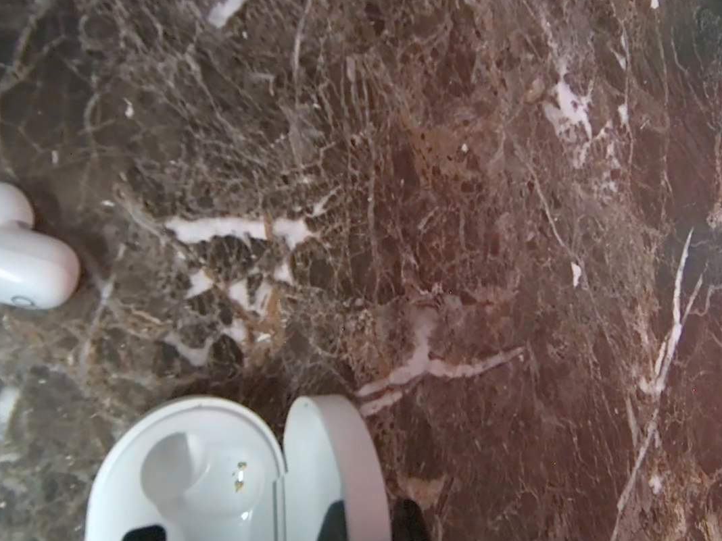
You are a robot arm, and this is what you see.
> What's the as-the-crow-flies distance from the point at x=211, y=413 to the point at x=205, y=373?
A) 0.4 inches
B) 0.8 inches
B
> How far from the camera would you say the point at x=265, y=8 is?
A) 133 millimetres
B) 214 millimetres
A
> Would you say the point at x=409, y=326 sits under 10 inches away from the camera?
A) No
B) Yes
B
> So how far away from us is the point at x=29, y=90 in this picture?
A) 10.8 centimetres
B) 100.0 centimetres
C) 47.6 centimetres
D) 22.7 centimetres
A
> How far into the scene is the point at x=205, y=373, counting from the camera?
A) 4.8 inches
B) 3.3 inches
A
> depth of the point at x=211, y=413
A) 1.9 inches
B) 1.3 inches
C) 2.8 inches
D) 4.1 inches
D
